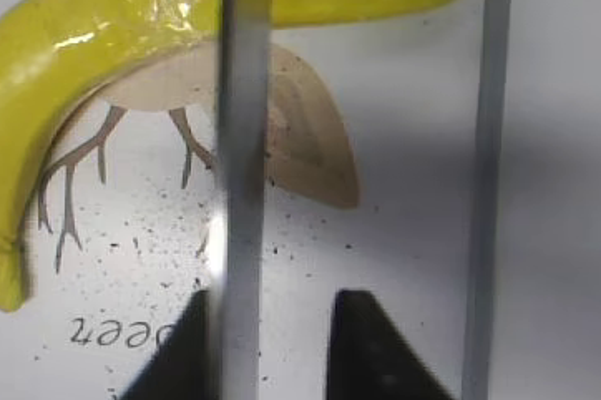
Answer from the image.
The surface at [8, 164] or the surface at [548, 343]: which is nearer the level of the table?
surface at [548, 343]
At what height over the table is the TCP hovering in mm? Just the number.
151
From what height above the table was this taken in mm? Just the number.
269
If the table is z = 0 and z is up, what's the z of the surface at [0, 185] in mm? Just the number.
27
